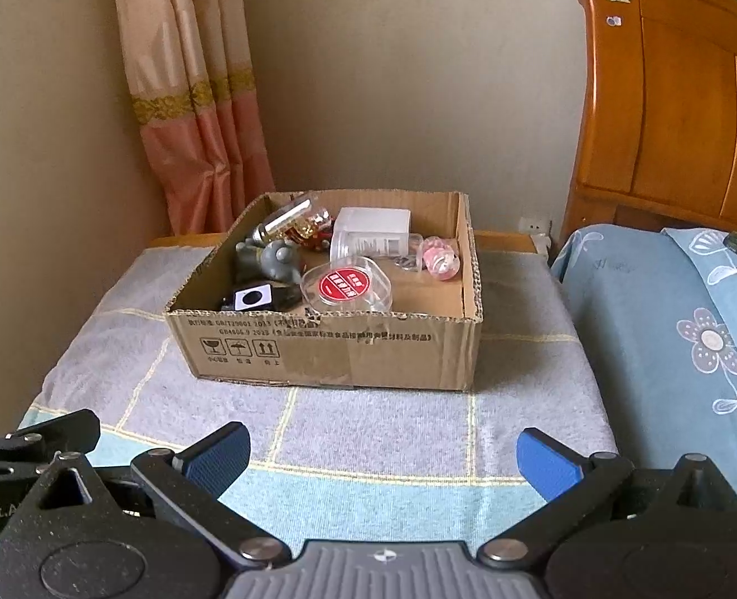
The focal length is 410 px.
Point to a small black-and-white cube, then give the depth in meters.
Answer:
(253,298), 0.352 meters

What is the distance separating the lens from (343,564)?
51 mm

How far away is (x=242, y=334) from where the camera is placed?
12.38 inches

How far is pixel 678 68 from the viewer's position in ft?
1.88

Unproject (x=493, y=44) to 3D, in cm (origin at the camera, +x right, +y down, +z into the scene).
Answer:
(27.0, -57.7, 77.8)

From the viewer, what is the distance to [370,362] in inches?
12.44

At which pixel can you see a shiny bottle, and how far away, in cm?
(291,220), 44.1 cm

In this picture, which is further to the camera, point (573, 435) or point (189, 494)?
point (573, 435)

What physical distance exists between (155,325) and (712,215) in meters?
1.05

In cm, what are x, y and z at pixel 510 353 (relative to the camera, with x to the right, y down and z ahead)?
(13.0, 4.9, 36.4)

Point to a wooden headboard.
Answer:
[723, 116]

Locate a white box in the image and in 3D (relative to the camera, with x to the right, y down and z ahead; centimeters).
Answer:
[373, 224], at (0.5, -8.4, 46.2)

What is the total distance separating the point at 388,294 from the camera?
35.0 cm

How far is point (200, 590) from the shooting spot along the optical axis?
4.2 cm

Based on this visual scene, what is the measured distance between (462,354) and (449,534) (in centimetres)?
13.0

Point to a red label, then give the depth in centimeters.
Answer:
[345, 285], 36.1 centimeters

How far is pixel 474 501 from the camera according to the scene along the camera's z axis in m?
0.26

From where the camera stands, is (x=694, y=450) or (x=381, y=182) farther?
(x=381, y=182)

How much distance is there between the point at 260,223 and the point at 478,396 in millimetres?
328

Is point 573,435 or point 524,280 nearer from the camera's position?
point 573,435

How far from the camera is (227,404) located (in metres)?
0.33

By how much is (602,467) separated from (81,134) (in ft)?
2.71

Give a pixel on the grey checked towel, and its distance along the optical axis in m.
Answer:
(388, 418), 0.316 m
